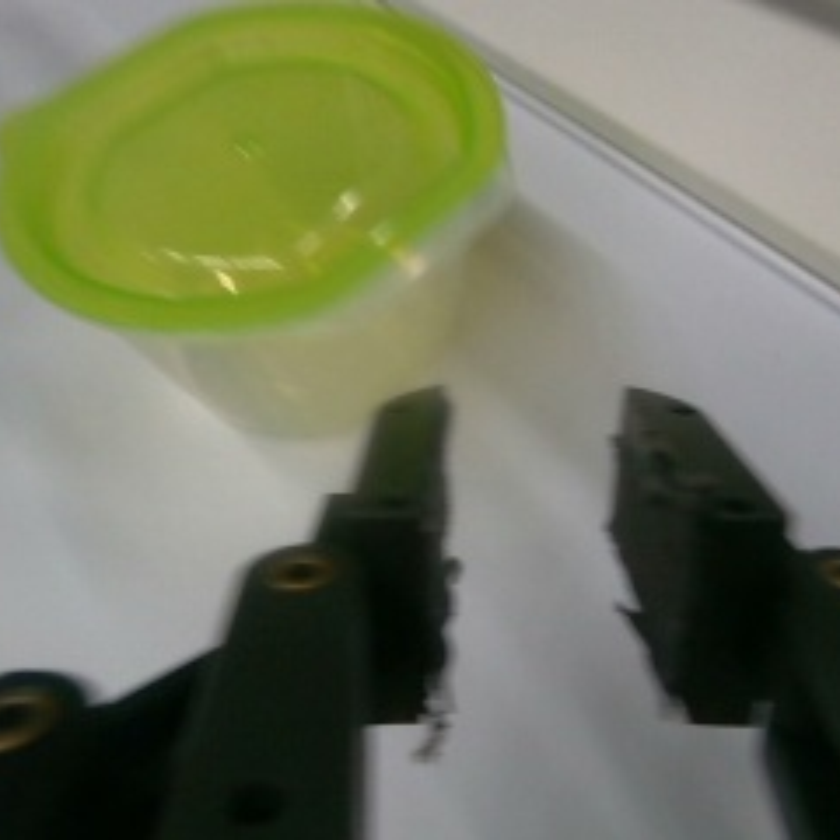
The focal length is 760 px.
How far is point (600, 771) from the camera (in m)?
0.141
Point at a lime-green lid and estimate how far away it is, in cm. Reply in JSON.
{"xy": [253, 159], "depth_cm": 17.6}
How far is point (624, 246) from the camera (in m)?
0.217
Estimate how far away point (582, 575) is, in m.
0.163
